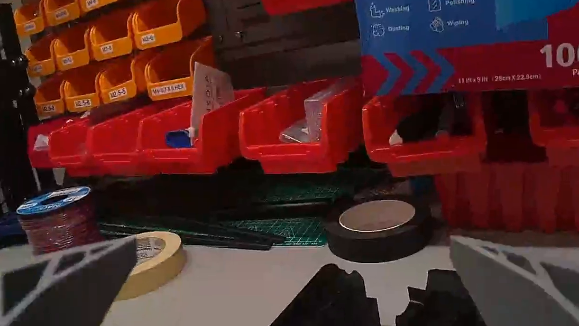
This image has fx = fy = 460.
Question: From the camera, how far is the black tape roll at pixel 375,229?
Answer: 0.447 meters

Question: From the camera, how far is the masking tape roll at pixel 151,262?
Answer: 0.465 meters

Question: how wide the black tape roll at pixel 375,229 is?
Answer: 0.106 meters

